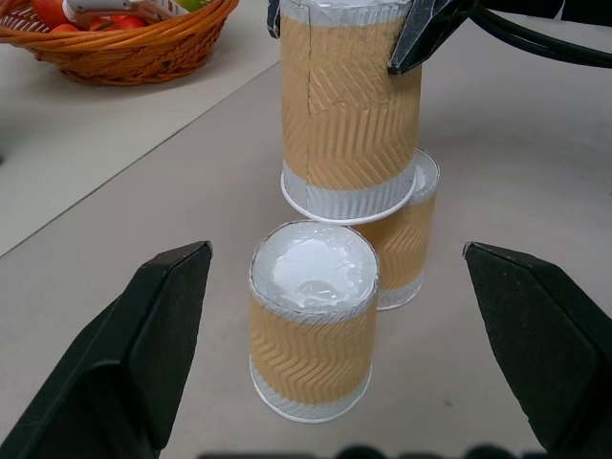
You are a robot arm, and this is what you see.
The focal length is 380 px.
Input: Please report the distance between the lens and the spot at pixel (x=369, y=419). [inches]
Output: around 7.5 inches
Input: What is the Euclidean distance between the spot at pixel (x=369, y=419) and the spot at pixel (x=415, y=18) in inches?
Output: around 7.1 inches
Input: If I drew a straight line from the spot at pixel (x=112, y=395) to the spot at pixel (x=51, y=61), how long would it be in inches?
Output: around 18.2 inches
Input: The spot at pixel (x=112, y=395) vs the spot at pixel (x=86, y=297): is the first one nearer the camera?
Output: yes
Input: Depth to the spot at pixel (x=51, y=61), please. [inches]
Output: around 15.6 inches
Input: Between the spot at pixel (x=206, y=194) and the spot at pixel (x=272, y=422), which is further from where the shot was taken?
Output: the spot at pixel (x=206, y=194)
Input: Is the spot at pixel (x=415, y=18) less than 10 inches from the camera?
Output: yes
